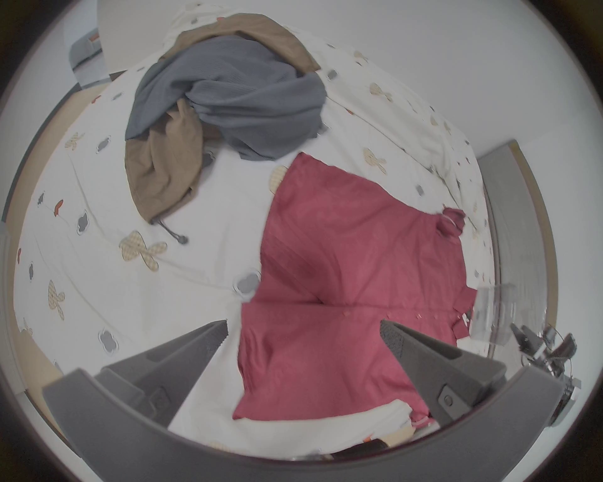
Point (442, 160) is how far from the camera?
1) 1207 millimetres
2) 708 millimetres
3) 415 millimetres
3)
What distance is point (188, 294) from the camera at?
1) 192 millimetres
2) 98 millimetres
1)
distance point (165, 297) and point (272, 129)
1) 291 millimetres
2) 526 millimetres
1)
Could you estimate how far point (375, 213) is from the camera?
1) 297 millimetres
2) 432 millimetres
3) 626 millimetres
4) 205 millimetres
1)
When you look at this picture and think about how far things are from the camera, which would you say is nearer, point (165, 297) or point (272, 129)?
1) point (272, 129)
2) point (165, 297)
2)
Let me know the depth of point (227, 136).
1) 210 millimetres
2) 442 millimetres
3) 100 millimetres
1)
